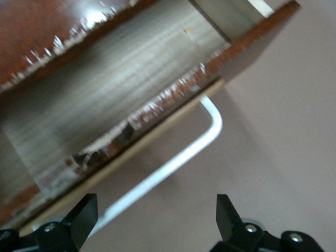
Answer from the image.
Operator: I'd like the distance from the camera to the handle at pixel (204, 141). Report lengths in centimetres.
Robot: 16.7 cm
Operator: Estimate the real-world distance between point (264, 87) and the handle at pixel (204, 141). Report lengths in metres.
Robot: 0.218 m
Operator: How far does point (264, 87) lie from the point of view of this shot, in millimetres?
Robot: 329 mm
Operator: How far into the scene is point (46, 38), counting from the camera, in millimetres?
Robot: 116 mm
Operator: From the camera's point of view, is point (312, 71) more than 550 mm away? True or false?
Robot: False
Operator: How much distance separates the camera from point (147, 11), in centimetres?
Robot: 21.6 cm
